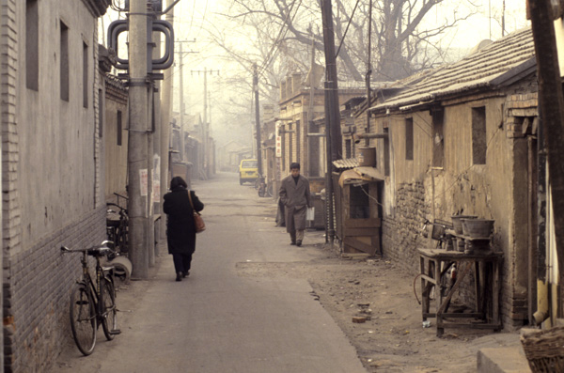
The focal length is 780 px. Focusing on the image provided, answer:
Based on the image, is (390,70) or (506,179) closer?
(506,179)

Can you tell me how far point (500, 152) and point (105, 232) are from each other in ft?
21.1

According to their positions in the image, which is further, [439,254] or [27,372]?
[439,254]

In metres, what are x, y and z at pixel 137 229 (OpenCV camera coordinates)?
(-2.44, 0.73, 13.17)

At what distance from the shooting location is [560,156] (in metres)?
5.19

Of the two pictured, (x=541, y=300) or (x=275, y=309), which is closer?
(x=541, y=300)

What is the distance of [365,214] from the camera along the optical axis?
16.8 metres

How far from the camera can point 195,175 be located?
2849 inches

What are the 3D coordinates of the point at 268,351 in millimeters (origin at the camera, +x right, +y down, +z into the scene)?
(-141, 1715, 8086)

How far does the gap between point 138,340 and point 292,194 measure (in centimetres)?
1002

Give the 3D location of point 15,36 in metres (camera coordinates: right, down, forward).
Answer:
(-2.04, -1.15, 5.97)

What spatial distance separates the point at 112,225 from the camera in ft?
49.9

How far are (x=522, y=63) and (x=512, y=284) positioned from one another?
8.30 ft

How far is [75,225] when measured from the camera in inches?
359

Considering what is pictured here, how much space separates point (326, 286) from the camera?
12828 mm

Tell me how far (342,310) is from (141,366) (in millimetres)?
4075

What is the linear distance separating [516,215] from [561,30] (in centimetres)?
216

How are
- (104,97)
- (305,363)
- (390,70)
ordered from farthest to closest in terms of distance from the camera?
1. (390,70)
2. (104,97)
3. (305,363)

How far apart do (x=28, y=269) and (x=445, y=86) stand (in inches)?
311

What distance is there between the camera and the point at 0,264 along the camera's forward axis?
501 centimetres

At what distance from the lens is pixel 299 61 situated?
4547 cm

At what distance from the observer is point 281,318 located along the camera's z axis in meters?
9.83

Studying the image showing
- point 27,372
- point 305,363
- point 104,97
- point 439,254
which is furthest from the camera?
point 104,97
